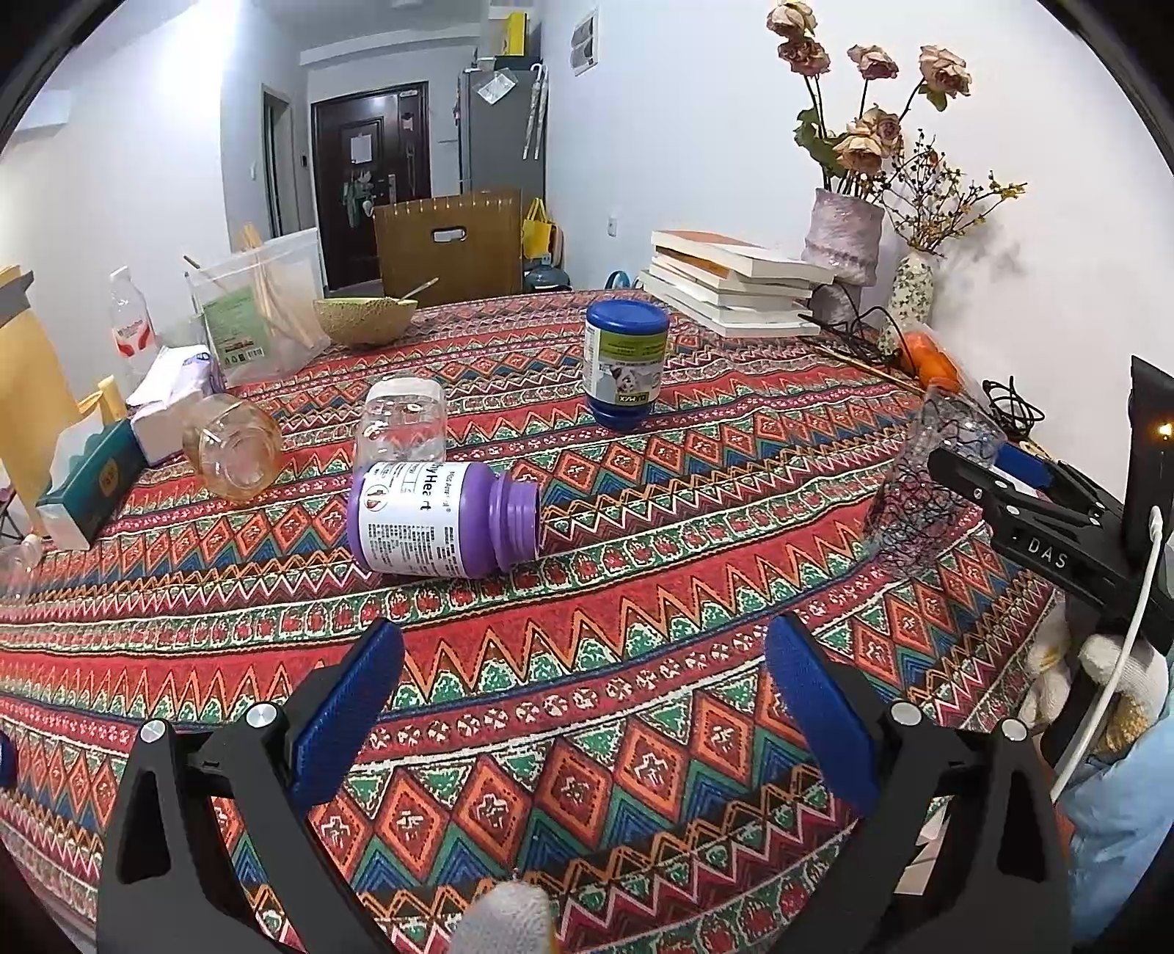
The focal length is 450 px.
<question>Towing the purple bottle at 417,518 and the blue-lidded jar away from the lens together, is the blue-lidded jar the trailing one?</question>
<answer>No.</answer>
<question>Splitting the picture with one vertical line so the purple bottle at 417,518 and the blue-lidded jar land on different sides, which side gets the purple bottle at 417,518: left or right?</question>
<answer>Left.</answer>
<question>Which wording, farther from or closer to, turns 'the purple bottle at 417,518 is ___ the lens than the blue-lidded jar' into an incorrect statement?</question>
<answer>Farther from.</answer>
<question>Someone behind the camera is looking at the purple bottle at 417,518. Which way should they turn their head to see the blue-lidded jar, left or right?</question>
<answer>Right.</answer>
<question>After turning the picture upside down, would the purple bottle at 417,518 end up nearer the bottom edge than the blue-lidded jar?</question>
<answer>No.</answer>
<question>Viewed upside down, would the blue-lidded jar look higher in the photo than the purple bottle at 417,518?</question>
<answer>No.</answer>
